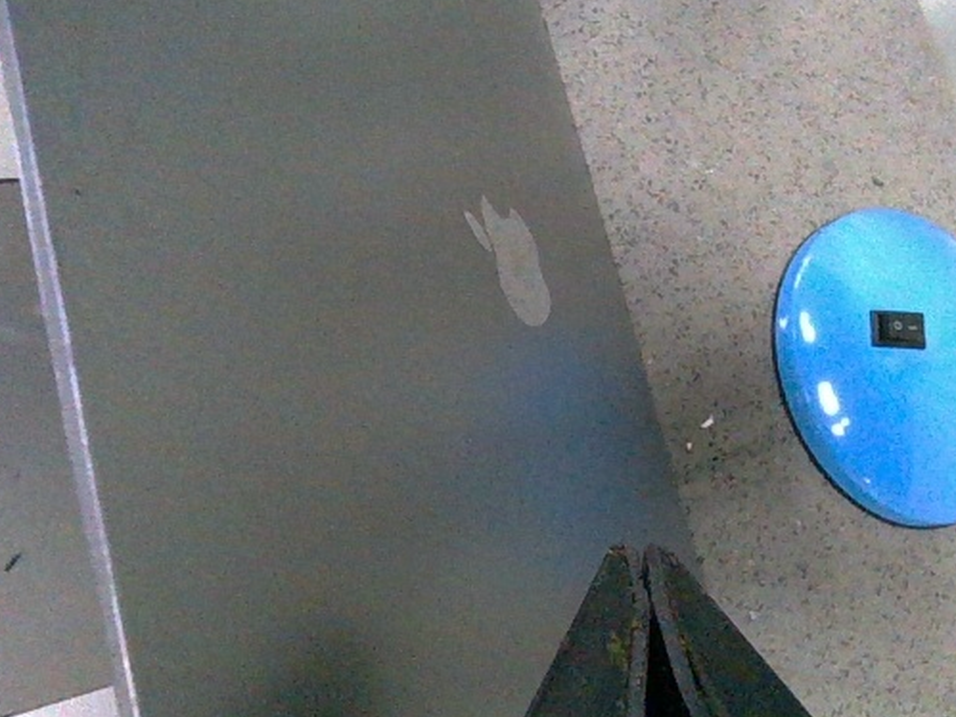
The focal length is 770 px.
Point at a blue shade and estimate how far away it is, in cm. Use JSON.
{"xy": [920, 432], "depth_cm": 30.5}
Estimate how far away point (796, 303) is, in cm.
30.9
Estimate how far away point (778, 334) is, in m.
0.309
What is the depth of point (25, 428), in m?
0.195
